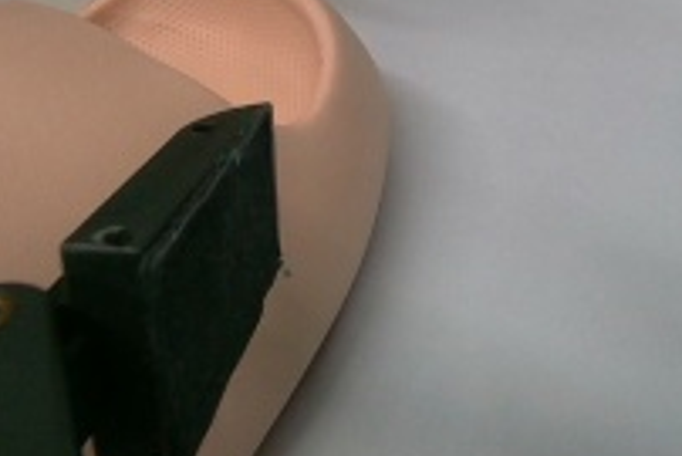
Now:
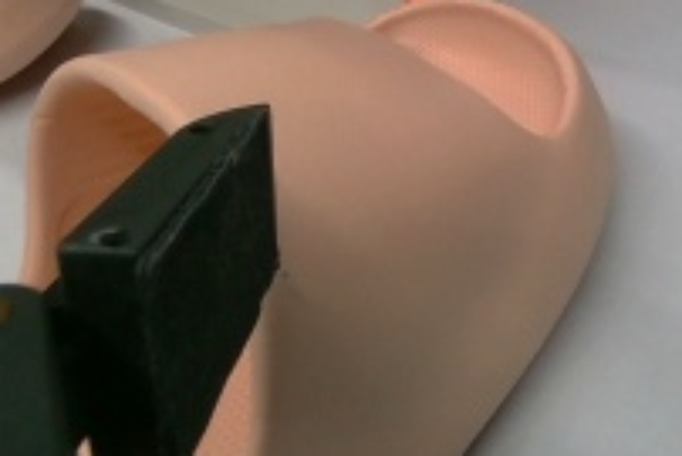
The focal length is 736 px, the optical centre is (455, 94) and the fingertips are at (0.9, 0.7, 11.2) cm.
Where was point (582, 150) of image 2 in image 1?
[343, 132]
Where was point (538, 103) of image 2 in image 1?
[297, 79]
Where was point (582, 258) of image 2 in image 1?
[355, 256]
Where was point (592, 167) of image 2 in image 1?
[360, 150]
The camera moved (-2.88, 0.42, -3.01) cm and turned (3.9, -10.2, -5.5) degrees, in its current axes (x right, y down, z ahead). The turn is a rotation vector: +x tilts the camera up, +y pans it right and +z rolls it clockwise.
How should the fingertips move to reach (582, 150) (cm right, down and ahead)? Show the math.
Match in image 1: (343, 132)
Lens distortion: small
With the camera's turn undone = (343, 132) rotated by (-3.9, 10.2, 5.5) degrees = (469, 177)
Disparity in x = 469 - 582 = -113 px
Pixels from centre = 469 - 455 = 14 px
Depth = (focal length * move right - pixels from centre * move ahead) / disparity = (736 * (-2.88) - 14 * (-3.01)) / (-113) = (-2119.68 - (-42.14)) / (-113) = -2077.54 / (-113) = 18.4 cm
Right of the camera = (x - centre x) * depth / focal length = (582 - 455) * 18.4 / 736 = 3.2 cm
Down from the camera = (y - centre y) * depth / focal length = (150 - 94) * 18.4 / 736 = 1.4 cm
From the fingertips = (right, down, depth) - fingertips = (3.2, 1.4, 18.4) - (0.9, 0.7, 11.2) = (2.3, 0.7, 7.2) cm
Between the fingers? no
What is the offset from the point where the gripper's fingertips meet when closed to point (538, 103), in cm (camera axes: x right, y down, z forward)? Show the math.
Match in image 1: (297, 79)
Lens distortion: small
With the camera's turn undone = (297, 79) rotated by (-3.9, 10.2, 5.5) degrees = (430, 120)
Disparity in x = 430 - 538 = -108 px
Pixels from centre = 430 - 455 = -25 px
Depth = (focal length * move right - pixels from centre * move ahead) / disparity = (736 * (-2.88) - (-25) * (-3.01)) / (-108) = (-2119.68 - 75.25) / (-108) = -2194.93 / (-108) = 20.3 cm
Right of the camera = (x - centre x) * depth / focal length = (538 - 455) * 20.3 / 736 = 2.3 cm
Down from the camera = (y - centre y) * depth / focal length = (103 - 94) * 20.3 / 736 = 0.2 cm
From the fingertips = (right, down, depth) - fingertips = (2.3, 0.2, 20.3) - (0.9, 0.7, 11.2) = (1.4, -0.5, 9.1) cm
Between the fingers? no
